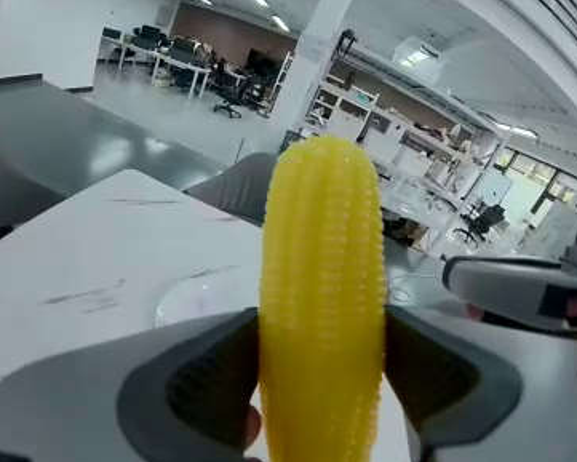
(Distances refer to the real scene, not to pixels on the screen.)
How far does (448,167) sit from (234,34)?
561.0 cm

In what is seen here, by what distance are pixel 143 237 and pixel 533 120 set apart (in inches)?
199.67

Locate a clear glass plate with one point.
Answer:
(202, 299)

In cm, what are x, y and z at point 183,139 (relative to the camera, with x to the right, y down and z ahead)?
(-142.1, -116.2, 296.4)

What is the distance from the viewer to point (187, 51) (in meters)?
4.21

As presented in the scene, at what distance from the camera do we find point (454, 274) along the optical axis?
0.14 m

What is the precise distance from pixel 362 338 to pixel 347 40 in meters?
2.27

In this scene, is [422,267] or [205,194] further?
[422,267]

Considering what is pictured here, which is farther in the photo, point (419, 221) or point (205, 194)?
point (419, 221)

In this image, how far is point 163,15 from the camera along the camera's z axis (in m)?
4.41

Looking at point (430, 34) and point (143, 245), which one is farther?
point (430, 34)

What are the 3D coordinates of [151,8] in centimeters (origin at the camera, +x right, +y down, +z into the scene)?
(-360.7, -520.7, 409.9)

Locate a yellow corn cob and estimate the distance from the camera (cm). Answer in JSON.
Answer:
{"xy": [320, 315], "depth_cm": 8.3}

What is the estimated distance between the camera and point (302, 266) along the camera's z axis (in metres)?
0.09

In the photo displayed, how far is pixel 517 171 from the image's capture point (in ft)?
13.27

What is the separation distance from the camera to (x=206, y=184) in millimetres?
852

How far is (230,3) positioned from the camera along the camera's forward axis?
4.20 metres

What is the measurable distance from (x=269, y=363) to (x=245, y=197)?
34.45 inches

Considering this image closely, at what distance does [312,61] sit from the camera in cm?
169.0
